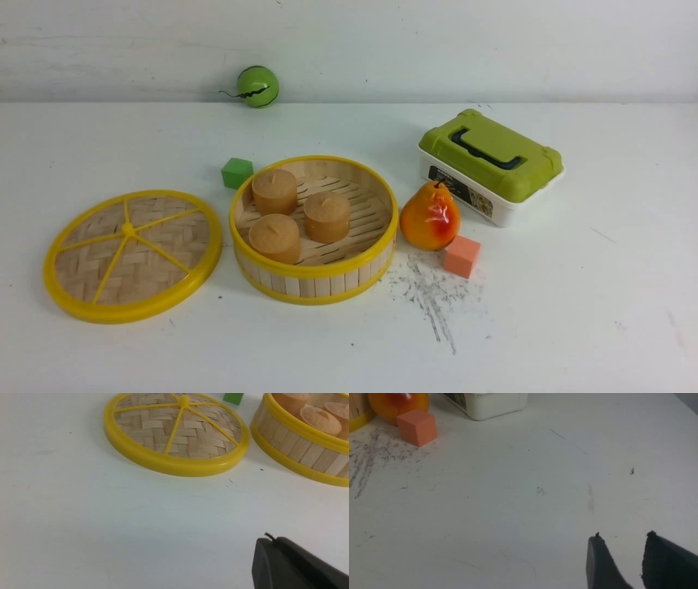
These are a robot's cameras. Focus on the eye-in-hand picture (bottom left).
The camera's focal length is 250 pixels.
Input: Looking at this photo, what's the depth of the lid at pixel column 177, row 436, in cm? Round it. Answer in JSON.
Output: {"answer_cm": 31}
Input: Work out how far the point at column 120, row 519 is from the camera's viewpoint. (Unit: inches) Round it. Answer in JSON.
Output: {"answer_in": 10}
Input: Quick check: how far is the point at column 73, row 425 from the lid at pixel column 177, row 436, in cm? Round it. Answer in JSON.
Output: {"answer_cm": 14}
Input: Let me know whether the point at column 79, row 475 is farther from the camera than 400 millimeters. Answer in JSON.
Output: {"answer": false}
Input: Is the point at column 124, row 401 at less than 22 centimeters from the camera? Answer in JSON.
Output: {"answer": false}
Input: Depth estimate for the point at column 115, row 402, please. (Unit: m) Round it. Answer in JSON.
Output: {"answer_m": 0.35}
